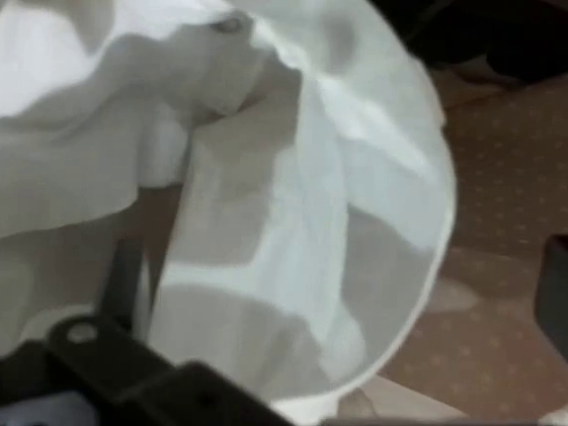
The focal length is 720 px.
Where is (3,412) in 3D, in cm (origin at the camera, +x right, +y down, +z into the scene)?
(-4.2, 3.0, 10.6)

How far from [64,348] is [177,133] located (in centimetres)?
15.0

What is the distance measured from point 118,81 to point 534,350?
234 mm

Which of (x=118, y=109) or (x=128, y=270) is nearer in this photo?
(x=128, y=270)

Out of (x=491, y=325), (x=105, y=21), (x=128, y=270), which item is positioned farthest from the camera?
(x=491, y=325)

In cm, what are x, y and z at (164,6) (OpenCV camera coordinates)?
(-3.3, -5.8, 19.9)

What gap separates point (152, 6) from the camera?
0.199 meters

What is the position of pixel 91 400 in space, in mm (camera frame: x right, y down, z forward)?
(-28, 28, 105)

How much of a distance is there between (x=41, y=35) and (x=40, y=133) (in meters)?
0.038

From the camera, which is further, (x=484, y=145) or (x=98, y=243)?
(x=484, y=145)

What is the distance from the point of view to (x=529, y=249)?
0.406m

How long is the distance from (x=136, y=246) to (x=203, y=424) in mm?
66

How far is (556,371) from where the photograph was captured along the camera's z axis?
0.341m

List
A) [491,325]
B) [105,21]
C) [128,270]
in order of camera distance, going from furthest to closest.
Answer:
[491,325], [105,21], [128,270]

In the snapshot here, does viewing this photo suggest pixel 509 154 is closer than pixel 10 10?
No

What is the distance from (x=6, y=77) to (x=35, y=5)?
2.3cm

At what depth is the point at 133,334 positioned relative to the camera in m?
0.126

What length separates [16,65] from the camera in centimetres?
18.7

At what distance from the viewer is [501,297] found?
0.371 m

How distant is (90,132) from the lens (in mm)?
227

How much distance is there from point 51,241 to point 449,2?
0.307 metres

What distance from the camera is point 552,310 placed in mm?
164

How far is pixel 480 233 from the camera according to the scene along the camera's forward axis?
0.422 m
